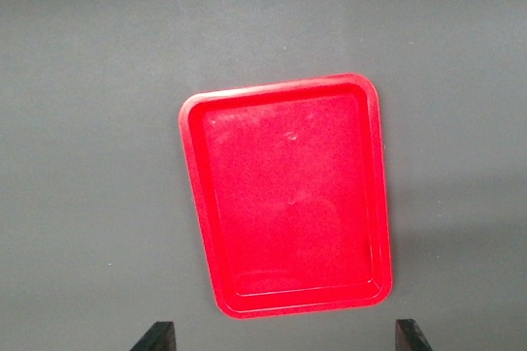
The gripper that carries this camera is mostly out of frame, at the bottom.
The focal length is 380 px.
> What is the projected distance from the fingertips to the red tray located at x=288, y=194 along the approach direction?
About 0.387 metres
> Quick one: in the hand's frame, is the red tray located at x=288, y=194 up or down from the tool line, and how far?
Up: 0.041 metres
